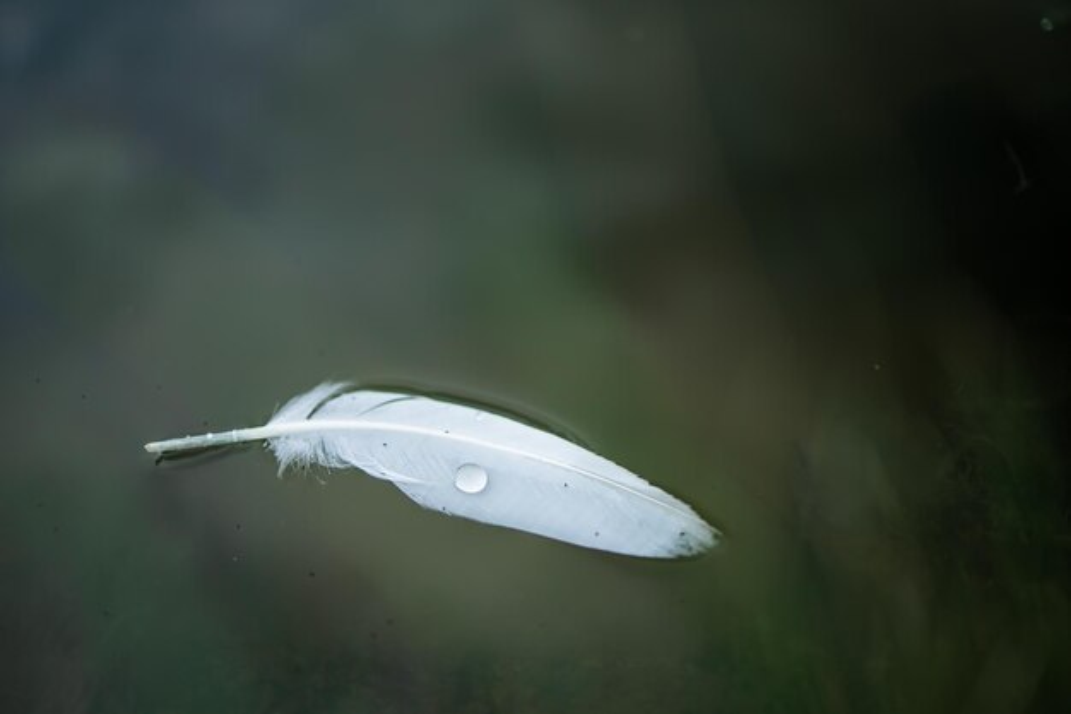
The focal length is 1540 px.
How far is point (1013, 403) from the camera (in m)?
0.307
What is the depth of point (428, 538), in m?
0.302
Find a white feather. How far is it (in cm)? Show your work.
Position in the image: (485, 451)
Edge pixels: (146, 446), (715, 533)
Size in the image = √((715 - 146)² + (533 - 446)²) = 576 px
Physical size ≈ 11.3 cm
Depth = focal length · physical size / size in the image = 1540 · 11.3 / 576 = 30.2 cm
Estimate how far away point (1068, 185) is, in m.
0.318
